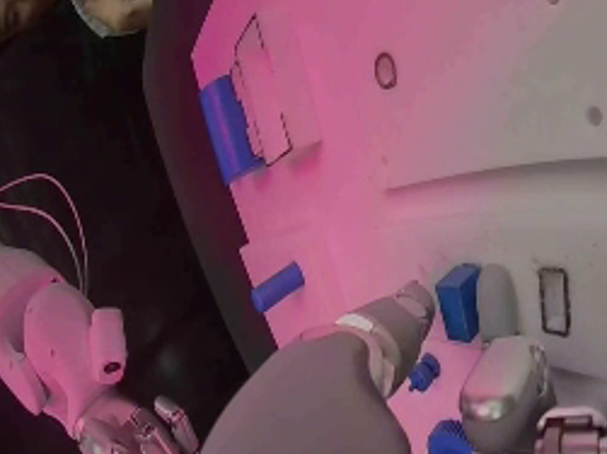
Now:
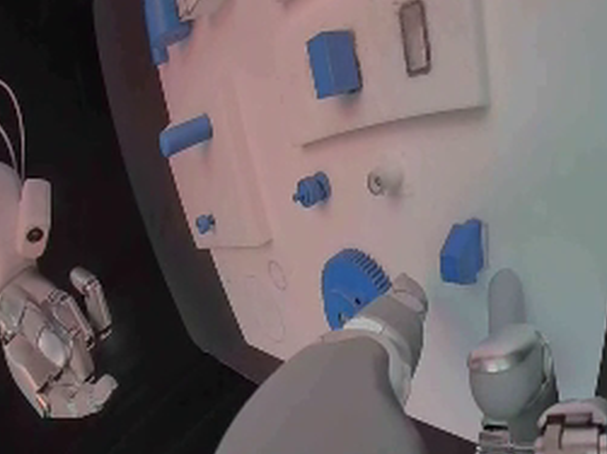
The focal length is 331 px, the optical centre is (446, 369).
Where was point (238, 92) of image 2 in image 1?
[331, 252]
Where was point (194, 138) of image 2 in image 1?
[286, 289]
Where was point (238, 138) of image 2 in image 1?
[334, 297]
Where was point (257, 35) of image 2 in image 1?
[355, 206]
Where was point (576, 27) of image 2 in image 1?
out of view
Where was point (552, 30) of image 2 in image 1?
out of view
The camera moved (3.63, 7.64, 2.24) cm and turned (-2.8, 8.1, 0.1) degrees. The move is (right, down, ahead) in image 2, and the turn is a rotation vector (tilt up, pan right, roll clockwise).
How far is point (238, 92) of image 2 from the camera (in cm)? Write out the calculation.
In image 1: (331, 252)
Lens distortion: too large to triangulate
Depth ≈ 16.3 cm
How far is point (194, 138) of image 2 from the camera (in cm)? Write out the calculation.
In image 1: (286, 289)
Lens distortion: too large to triangulate
Depth ≈ 16.7 cm
